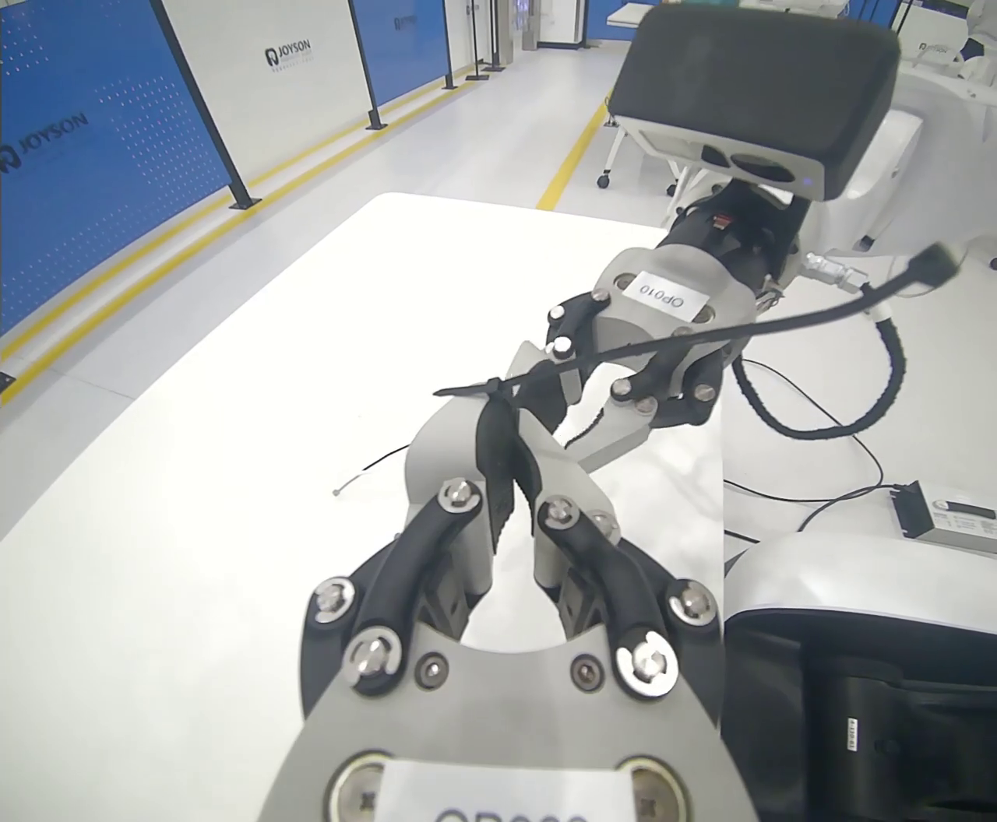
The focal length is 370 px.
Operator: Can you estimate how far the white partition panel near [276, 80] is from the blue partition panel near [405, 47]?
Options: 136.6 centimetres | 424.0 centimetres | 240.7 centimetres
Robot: 136.6 centimetres
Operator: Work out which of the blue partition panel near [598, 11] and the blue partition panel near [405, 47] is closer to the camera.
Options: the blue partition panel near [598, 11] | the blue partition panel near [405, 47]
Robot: the blue partition panel near [405, 47]
